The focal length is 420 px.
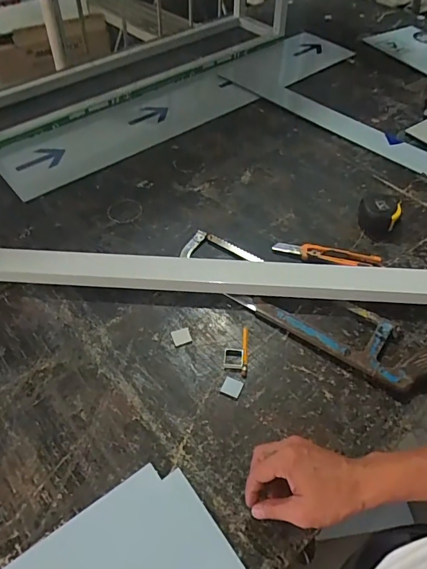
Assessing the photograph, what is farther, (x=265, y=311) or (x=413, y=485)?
(x=265, y=311)

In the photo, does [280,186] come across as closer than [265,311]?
No

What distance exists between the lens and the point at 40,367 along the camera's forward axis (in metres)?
0.618

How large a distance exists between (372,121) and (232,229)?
0.516 meters

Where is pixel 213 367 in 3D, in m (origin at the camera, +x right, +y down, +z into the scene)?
(0.000, 0.119, 0.606)

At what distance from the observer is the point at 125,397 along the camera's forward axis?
0.584 m

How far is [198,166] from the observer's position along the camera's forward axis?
0.916m

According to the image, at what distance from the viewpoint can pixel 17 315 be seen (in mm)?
674

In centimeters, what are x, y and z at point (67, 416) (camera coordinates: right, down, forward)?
(-19.5, 17.7, 56.7)

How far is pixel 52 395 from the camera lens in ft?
1.927

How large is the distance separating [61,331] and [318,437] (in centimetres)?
40.5

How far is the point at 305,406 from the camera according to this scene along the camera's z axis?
0.573 meters

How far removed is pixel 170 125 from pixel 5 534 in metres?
0.963

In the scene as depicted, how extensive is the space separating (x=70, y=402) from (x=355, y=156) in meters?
0.747

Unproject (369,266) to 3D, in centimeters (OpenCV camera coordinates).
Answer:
(25.3, -2.9, 69.0)

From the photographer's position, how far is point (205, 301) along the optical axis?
0.682 m

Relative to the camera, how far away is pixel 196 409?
57.0 centimetres

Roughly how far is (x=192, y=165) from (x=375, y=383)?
58.6 cm

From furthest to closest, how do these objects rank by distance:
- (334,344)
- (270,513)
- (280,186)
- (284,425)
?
(280,186)
(334,344)
(284,425)
(270,513)

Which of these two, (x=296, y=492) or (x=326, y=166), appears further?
(x=326, y=166)

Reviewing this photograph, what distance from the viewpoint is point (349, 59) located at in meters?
1.219

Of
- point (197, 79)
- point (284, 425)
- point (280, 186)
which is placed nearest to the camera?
point (284, 425)

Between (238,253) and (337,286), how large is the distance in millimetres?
183
